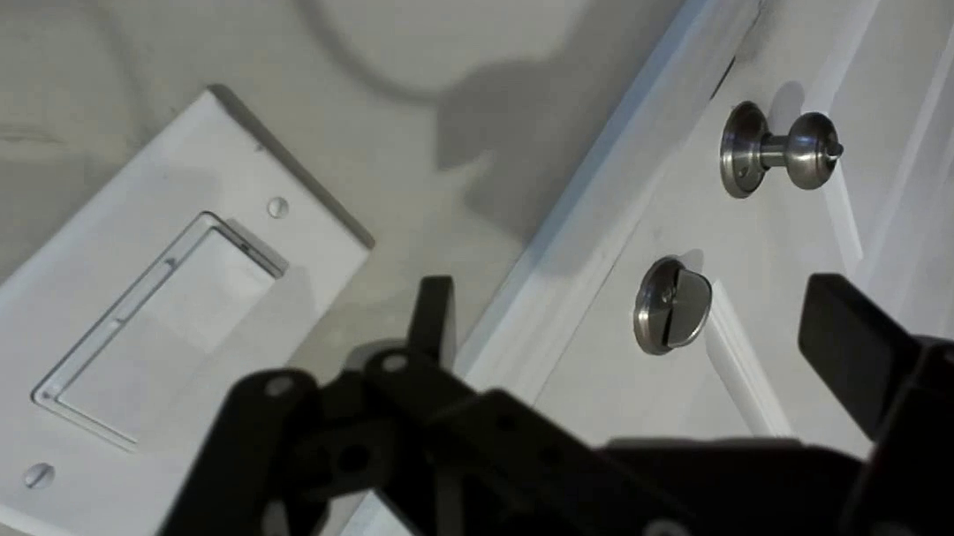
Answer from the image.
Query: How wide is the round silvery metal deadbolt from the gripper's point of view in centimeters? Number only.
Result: 4.7
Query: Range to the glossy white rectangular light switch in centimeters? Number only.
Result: 18.9
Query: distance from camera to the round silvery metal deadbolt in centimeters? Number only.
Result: 40.2
